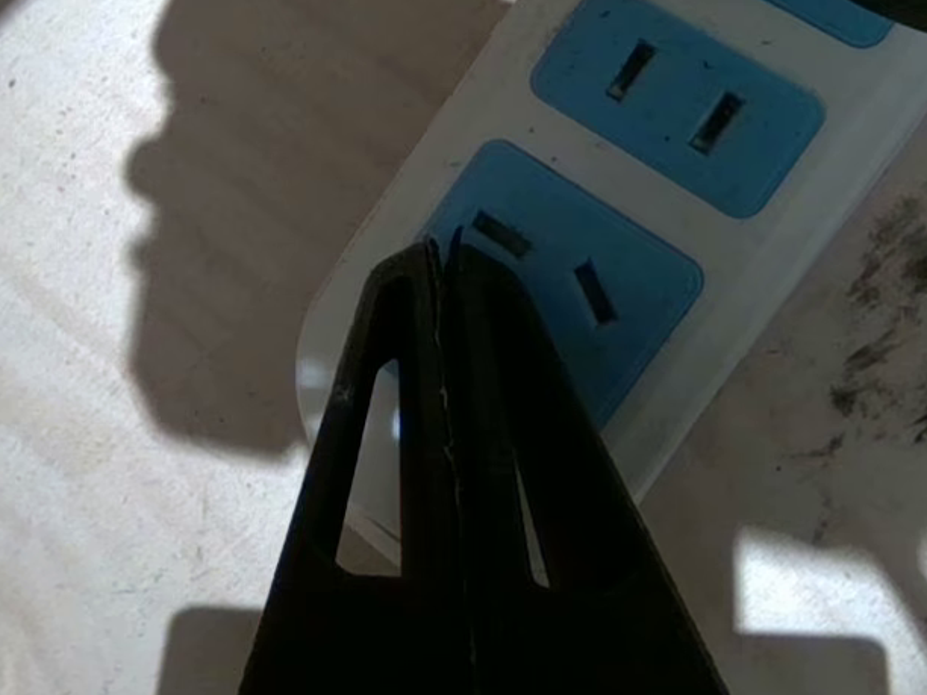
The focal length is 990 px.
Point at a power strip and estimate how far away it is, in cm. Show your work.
Pixel: (674, 93)
Opposite edges: (456, 91), (772, 313)
Apparent span = sqrt((772 - 456)^2 + (313 - 91)^2) = 386 px
Actual span: about 5.0 cm
Depth = focal length * actual span / apparent span = 990 * 5.0 / 386 = 12.8 cm
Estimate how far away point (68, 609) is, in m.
0.178
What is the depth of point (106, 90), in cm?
19.1
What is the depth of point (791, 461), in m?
0.150
